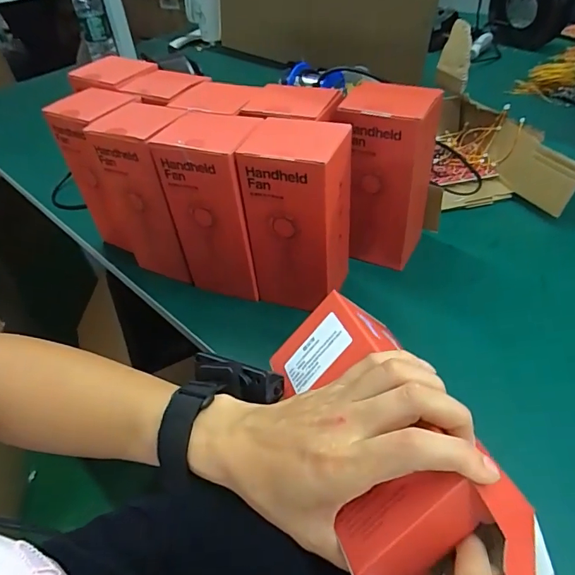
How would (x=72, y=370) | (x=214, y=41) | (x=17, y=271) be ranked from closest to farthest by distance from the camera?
(x=72, y=370) < (x=214, y=41) < (x=17, y=271)

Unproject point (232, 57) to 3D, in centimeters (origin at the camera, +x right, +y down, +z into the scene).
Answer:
(-14.2, -58.9, 113.1)

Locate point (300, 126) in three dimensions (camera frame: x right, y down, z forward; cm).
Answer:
(1.2, -15.1, 41.3)

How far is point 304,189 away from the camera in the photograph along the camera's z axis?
1.244 feet

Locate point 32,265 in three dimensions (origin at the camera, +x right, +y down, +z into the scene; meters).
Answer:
(-0.801, -0.068, 1.385)

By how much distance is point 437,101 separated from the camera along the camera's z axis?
43.1cm

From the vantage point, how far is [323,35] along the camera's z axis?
3.696 feet

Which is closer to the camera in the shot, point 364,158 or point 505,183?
point 364,158

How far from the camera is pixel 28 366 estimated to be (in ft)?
1.059

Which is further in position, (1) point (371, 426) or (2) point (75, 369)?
(2) point (75, 369)

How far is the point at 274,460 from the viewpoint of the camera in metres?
0.247

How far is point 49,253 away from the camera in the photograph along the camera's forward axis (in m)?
1.397

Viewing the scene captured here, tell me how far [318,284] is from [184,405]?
0.693 feet

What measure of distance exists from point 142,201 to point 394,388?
349mm

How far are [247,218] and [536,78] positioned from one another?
71.5 centimetres

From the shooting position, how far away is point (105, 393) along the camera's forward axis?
31.2 cm

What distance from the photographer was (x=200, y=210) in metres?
0.439

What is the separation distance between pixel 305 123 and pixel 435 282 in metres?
0.236

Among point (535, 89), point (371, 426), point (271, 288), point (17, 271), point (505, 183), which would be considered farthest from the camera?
point (17, 271)

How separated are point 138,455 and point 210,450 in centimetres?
6.6

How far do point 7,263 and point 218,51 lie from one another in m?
0.899

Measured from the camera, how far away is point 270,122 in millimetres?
424

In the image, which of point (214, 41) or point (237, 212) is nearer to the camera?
point (237, 212)
